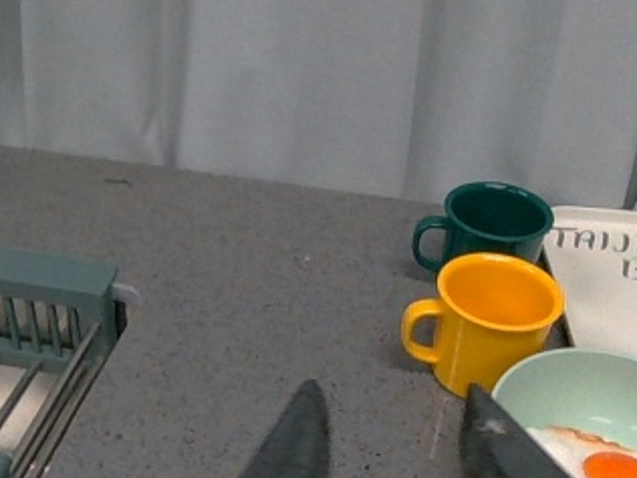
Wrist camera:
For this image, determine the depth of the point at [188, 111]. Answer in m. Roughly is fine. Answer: 0.70m
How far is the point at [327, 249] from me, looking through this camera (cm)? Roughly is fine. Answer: 63cm
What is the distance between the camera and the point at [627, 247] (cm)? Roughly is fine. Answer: 66cm
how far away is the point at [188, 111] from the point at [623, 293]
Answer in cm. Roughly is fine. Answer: 39cm
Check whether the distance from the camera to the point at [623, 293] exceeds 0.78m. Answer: nope
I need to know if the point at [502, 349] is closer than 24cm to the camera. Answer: nope
